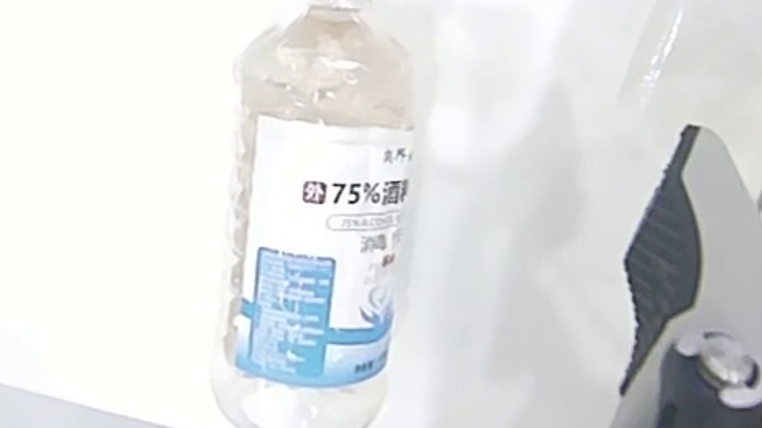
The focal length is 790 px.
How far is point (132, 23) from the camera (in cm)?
31.5
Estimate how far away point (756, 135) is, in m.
0.30
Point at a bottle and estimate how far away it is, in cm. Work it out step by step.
Pixel: (321, 86)
Edges: (234, 181), (406, 194)
Span in pixels = √((406 - 234)² + (194 - 181)²) = 172 px
Actual span ≈ 5.9 cm
Distance = focal length × actual span / span in pixels = 790 × 5.9 / 172 = 27.1 cm
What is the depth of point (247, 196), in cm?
26.8
